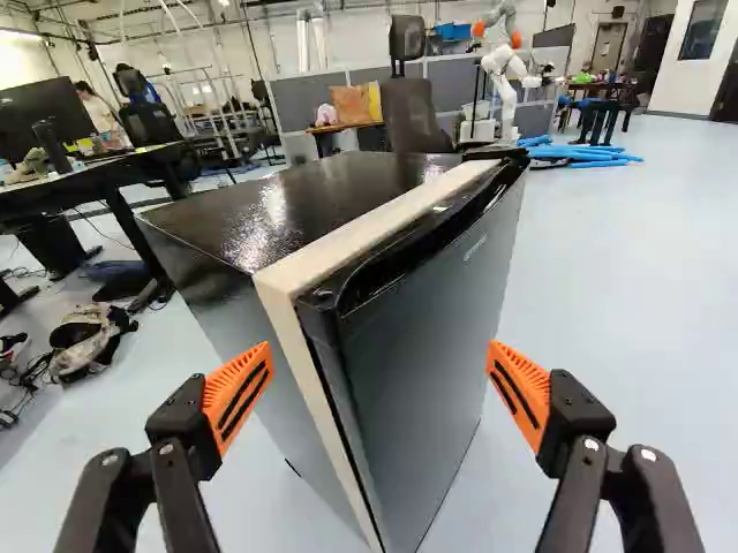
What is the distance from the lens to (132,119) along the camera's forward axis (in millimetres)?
1955

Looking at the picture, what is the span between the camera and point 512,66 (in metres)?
2.492

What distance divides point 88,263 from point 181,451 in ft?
11.538

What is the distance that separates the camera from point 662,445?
0.770 metres

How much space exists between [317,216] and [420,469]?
42.5 cm

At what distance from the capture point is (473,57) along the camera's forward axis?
3.140 meters

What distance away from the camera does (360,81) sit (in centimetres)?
298.1

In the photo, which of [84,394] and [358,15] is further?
[358,15]

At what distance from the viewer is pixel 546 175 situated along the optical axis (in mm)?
3061

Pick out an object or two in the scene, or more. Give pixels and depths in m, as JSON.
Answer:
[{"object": "door", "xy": [427, 347], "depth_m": 0.317}, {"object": "side panel", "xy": [209, 294], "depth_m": 0.315}, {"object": "office chair", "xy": [414, 119], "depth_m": 1.530}, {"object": "orange-and-yellow bag", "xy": [355, 104], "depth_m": 2.587}, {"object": "desk", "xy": [87, 175], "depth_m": 1.214}, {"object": "recessed handle", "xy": [398, 247], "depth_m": 0.238}]

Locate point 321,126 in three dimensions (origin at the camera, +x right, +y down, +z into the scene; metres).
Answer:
(-0.625, -1.710, 2.879)

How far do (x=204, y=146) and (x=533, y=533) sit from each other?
591.0 cm

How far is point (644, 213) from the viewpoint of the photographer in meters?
2.035

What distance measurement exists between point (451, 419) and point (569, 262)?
4.876 feet

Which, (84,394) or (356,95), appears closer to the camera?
(84,394)

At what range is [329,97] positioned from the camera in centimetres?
293.4

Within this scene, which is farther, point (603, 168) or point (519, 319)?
point (603, 168)

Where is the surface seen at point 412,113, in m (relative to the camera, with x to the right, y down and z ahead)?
(0.175, -0.973, 1.520)
